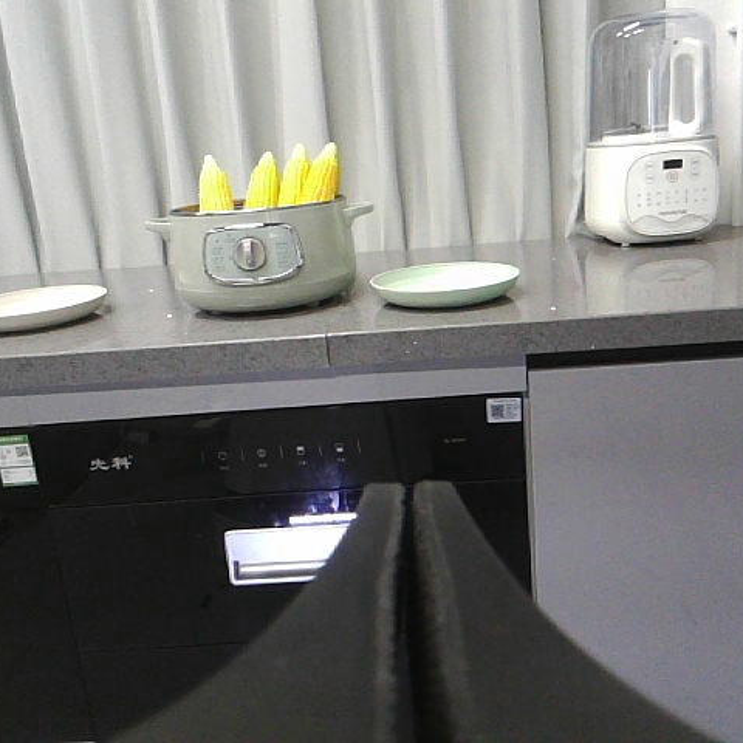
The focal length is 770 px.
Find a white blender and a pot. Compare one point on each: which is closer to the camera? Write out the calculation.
White blender: pixel (652, 171), depth ~ 122.5 cm
Pot: pixel (284, 256), depth ~ 94.1 cm
Depths: 94.1 < 122.5
Closer: pot
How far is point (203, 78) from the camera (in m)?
1.421
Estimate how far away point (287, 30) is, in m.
1.370
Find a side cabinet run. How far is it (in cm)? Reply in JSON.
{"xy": [717, 496], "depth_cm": 92.4}
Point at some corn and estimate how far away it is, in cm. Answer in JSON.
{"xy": [263, 184], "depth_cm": 110.5}
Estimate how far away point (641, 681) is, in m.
1.001
